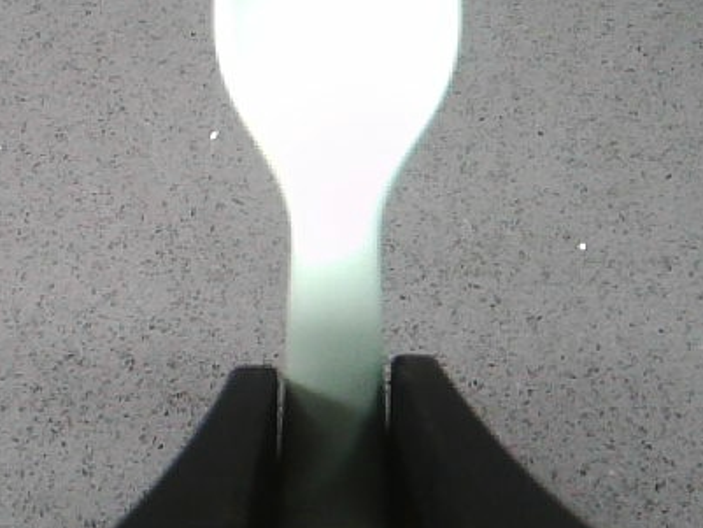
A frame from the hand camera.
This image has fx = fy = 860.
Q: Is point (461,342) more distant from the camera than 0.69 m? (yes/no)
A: No
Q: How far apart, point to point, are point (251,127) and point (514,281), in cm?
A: 33 cm
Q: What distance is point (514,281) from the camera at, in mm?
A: 438 mm
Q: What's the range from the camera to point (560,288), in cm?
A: 44 cm
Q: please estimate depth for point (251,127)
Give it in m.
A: 0.12 m
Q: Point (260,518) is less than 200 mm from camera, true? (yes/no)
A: Yes
